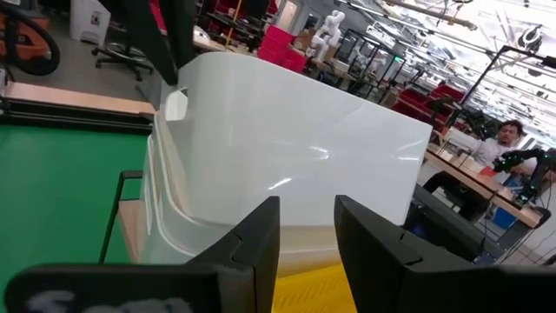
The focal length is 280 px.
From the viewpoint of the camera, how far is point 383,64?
5.063 m

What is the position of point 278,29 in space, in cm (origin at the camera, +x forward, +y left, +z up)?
(279.7, 0.8, 129.2)

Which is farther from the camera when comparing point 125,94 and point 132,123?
point 125,94

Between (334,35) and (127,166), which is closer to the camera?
(127,166)

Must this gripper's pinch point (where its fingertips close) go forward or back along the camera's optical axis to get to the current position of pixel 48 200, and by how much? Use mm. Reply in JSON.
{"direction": "forward", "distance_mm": 288}

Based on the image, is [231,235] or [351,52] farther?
[351,52]

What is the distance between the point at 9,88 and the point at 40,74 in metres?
2.231

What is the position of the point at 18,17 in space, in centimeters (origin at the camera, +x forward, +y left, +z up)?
(204.3, 191.1, 102.9)

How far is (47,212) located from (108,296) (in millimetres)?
460

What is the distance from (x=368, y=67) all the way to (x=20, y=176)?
5353 millimetres

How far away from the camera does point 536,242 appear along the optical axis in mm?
2378

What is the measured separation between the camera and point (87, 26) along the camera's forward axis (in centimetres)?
310.5

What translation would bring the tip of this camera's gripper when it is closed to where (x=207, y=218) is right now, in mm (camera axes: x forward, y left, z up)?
(17, 43, -9)

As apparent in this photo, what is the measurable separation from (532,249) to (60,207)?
3.275 metres

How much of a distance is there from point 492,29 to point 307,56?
113.40 inches

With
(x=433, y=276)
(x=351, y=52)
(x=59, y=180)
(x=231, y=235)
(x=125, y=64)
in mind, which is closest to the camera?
(x=433, y=276)

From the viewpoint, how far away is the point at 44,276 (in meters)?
0.034

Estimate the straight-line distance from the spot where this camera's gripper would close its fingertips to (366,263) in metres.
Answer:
0.037

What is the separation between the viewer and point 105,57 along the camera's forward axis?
3.006 metres

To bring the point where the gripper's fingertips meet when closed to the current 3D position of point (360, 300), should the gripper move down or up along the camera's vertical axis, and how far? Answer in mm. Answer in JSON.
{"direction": "down", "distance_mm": 23}

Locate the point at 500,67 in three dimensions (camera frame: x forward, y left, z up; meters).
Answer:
(3.473, -2.775, 1.138)

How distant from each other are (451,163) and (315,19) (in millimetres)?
3898

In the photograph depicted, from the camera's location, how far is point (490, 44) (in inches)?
157.83

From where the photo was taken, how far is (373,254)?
7.1cm

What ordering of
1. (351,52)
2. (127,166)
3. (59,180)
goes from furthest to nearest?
(351,52) > (127,166) > (59,180)

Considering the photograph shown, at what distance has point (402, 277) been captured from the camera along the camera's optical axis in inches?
2.28

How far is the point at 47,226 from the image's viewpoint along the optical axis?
0.365 metres
